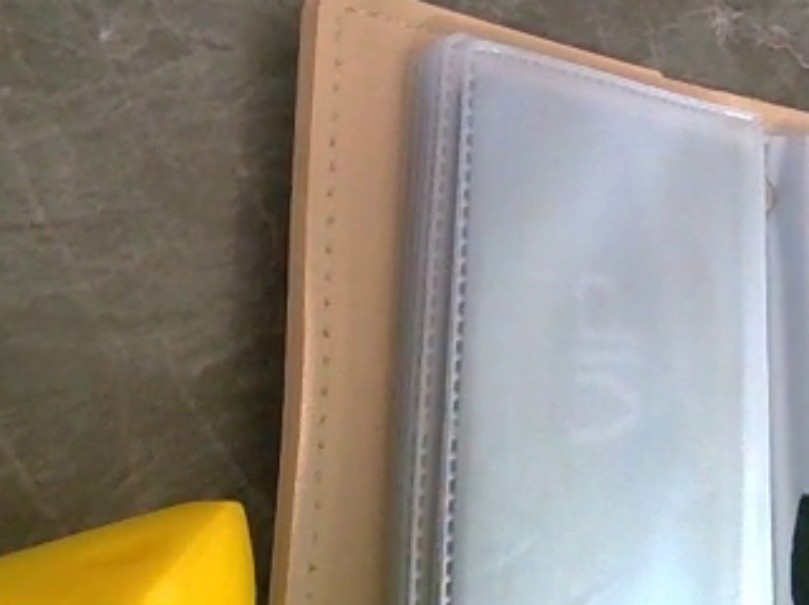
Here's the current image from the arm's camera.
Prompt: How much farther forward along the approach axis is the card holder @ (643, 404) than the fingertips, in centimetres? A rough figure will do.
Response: 3cm

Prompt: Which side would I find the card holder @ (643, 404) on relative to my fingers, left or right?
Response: Right

